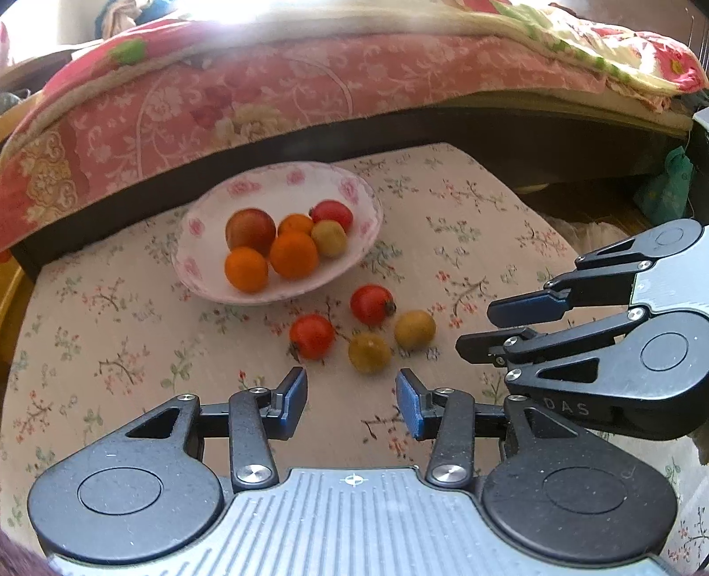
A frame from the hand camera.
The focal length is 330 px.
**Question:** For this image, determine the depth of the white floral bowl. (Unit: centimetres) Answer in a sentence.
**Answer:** The white floral bowl sits 31.8 cm from the camera.

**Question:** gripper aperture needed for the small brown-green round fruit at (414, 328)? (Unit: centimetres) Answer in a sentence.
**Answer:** To grasp the small brown-green round fruit at (414, 328), the gripper must open about 2.7 cm.

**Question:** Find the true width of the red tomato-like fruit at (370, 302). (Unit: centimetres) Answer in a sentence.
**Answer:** The red tomato-like fruit at (370, 302) is roughly 2.8 cm across.

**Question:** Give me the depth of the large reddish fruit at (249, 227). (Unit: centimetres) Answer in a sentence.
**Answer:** The large reddish fruit at (249, 227) lies at roughly 24.6 cm from the camera.

